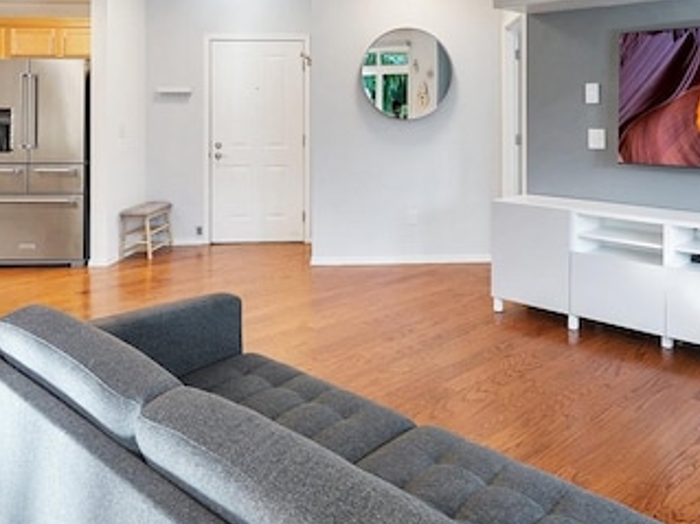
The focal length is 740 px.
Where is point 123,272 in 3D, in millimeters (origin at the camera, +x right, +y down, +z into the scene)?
(-1834, 86, 6448)

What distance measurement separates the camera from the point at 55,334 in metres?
1.75

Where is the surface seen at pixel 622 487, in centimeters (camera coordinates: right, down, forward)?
(91, 75, 237)

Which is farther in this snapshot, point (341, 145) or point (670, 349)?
point (341, 145)

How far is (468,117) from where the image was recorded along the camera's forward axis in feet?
20.8

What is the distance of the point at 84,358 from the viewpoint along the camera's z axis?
1.60 meters

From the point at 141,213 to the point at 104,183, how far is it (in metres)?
0.42

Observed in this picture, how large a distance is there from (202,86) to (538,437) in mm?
5795

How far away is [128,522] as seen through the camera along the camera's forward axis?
1233 mm

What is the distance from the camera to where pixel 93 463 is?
136cm

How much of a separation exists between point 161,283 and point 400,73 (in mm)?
2613

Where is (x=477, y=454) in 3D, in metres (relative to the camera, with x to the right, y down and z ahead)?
(0.31, 0.47, 1.77)

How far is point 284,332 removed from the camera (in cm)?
448

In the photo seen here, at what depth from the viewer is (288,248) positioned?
295 inches

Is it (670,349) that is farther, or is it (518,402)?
(670,349)

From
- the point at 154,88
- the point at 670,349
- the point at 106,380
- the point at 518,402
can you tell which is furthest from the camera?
the point at 154,88

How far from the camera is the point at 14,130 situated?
6796mm

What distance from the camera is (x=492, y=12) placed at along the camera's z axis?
627 cm

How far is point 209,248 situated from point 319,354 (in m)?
3.79

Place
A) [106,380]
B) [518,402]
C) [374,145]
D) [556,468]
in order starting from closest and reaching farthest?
[106,380]
[556,468]
[518,402]
[374,145]

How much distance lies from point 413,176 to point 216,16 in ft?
9.01

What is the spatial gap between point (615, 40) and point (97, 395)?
3.95m

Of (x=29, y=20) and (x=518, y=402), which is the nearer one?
(x=518, y=402)
